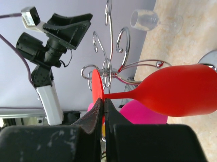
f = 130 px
Question: For this image, determine the depth of the point at column 10, row 38.
Answer: 630 millimetres

Question: Please compute the straight-line distance between the point at column 89, row 23 and the point at column 114, row 80.
Answer: 591 millimetres

Question: Need to know the nearer one: the point at column 114, row 80 or the point at column 89, row 23.
Answer: the point at column 89, row 23

